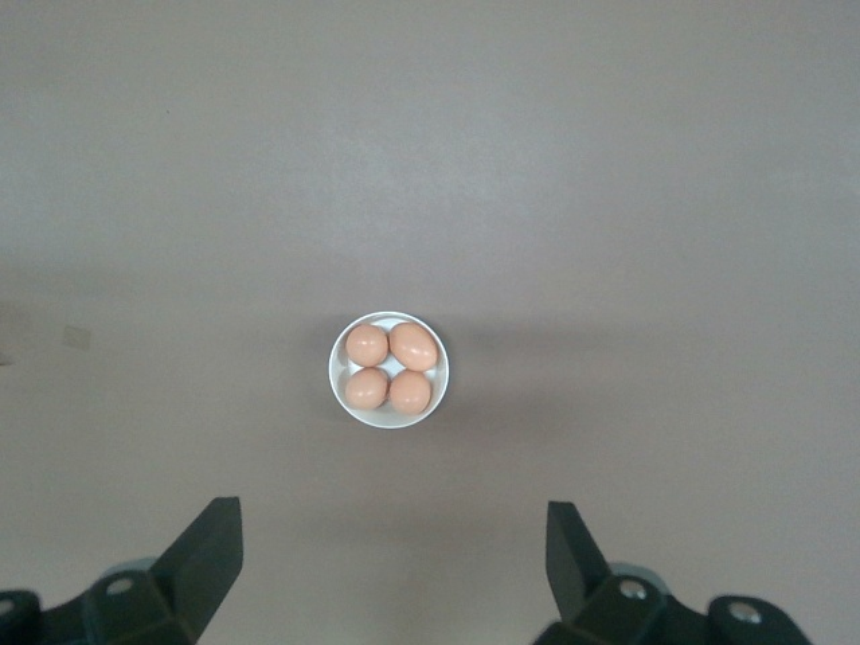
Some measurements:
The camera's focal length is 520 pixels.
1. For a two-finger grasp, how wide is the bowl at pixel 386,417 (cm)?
The bowl at pixel 386,417 is roughly 12.1 centimetres across.
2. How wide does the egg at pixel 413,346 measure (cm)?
Measured across, the egg at pixel 413,346 comes to 4.0 centimetres.
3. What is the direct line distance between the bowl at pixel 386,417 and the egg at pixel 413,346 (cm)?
The Euclidean distance from the bowl at pixel 386,417 to the egg at pixel 413,346 measures 8.3 centimetres.
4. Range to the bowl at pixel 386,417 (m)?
In camera coordinates, the bowl at pixel 386,417 has a depth of 0.539 metres.
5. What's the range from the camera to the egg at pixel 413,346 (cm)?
The egg at pixel 413,346 lies at roughly 51.6 centimetres from the camera.
